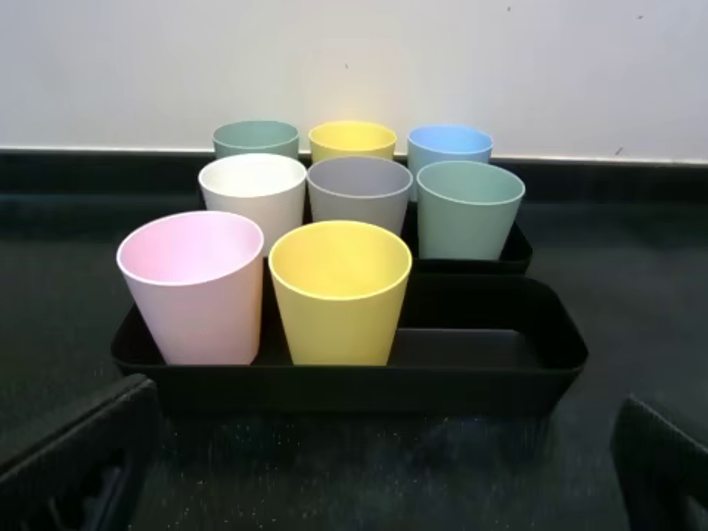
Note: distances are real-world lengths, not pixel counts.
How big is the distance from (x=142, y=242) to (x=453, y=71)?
1.103ft

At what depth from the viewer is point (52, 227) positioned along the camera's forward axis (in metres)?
0.462

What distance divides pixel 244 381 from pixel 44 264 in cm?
25.8

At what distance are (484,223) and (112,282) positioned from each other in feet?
0.956

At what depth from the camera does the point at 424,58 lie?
17.97 inches

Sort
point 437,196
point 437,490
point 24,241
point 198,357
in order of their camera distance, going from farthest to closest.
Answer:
point 24,241 > point 437,196 > point 198,357 > point 437,490

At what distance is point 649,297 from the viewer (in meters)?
0.384

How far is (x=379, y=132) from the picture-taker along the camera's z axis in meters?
0.464

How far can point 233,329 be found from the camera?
10.74 inches

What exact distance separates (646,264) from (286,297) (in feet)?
1.163

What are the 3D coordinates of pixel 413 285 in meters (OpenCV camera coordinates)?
(0.040, 0.013, 0.318)

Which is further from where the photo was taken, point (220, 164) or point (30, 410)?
point (220, 164)

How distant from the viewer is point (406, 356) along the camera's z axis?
316 mm

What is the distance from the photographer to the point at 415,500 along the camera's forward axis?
0.231 meters

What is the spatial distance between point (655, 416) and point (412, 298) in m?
0.245

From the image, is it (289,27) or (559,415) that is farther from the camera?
(289,27)

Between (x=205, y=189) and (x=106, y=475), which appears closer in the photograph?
(x=106, y=475)

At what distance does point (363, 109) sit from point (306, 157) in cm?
7.6

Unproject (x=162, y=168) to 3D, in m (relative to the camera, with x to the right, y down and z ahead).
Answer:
(-0.203, -0.103, 0.511)

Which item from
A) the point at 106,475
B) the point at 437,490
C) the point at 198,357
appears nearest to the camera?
the point at 106,475

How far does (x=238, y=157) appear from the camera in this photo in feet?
1.224

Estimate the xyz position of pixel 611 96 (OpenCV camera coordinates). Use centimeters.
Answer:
(25.8, -16.9, 47.2)

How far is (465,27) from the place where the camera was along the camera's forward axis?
44.0cm
